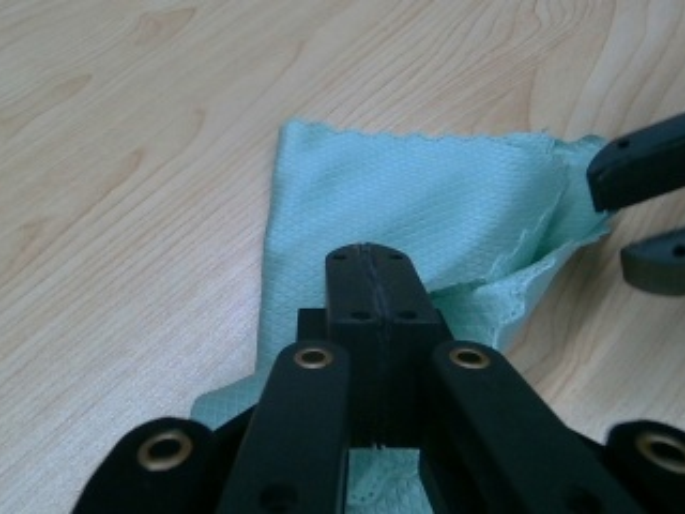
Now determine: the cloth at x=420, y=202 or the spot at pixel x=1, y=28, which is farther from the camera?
The spot at pixel x=1, y=28.
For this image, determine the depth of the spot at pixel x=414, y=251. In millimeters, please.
163 mm.
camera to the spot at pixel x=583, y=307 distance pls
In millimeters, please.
162 mm.
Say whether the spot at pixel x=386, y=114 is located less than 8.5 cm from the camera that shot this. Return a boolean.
False
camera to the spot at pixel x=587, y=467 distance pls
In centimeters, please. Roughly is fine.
5 cm.
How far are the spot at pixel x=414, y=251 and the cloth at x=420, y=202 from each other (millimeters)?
22 mm.
